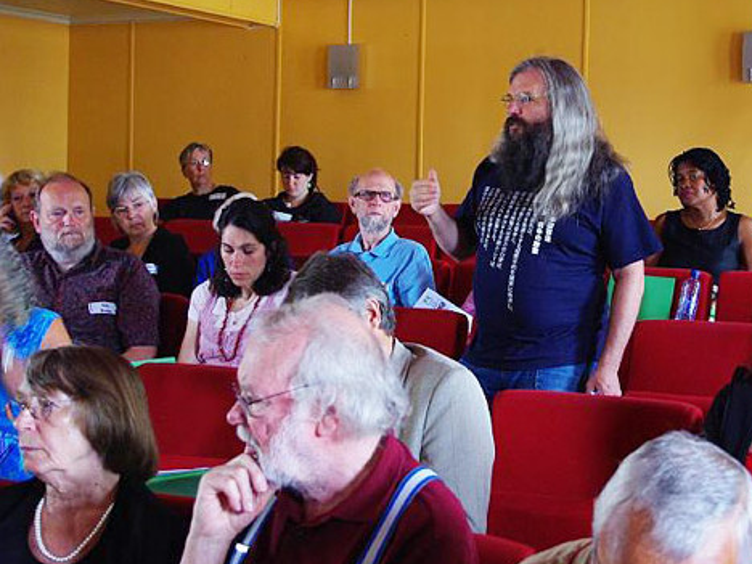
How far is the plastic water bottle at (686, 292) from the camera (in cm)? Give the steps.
Opposite edges: (695, 270), (684, 320)
Actual size: about 20.2 cm
Size in pixels = sqrt((695 - 684)^2 + (320 - 270)^2) = 51 px
Focal length: about 1170 px
Depth = focal length * actual size / size in pixels = 1170 * 20.2 / 51 = 463.4 cm
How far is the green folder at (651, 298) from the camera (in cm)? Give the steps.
Opposite edges: (607, 297), (673, 297)
Actual size: about 26.2 cm
Size in pixels = 673 - 607 = 66 px
Depth = focal length * actual size / size in pixels = 1170 * 26.2 / 66 = 464.5 cm
